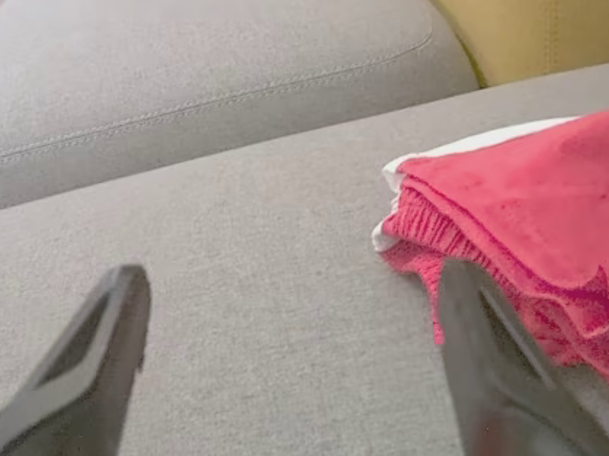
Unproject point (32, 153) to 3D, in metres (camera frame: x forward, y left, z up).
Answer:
(0.638, 0.246, 0.068)

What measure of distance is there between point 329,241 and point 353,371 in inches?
3.42

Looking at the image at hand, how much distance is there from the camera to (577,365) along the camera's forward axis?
26.0cm

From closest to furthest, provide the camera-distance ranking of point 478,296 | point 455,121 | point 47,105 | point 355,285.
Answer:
1. point 478,296
2. point 355,285
3. point 455,121
4. point 47,105

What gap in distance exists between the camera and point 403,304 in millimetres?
303

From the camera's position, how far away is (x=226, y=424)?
26.7 centimetres

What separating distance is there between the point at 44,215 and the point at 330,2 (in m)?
0.394

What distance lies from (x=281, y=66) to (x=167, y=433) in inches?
17.29

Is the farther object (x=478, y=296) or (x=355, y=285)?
(x=355, y=285)

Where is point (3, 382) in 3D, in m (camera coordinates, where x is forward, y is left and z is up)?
(0.307, 0.131, -0.067)

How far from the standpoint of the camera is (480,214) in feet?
0.860

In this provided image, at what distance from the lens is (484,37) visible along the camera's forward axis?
65.9 centimetres

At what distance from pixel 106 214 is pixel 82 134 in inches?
9.51

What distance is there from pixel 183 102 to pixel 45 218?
0.233m

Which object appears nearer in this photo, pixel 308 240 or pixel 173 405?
pixel 173 405

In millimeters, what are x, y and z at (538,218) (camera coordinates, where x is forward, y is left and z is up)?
(258, -83, 3)

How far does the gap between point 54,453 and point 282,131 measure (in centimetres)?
57.3

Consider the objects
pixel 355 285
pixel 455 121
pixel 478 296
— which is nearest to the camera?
pixel 478 296

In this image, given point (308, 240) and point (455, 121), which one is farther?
point (455, 121)

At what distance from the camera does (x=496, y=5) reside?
62.3 cm

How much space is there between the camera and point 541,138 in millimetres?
292

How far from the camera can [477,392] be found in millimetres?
84

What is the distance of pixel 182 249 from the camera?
36.7 cm
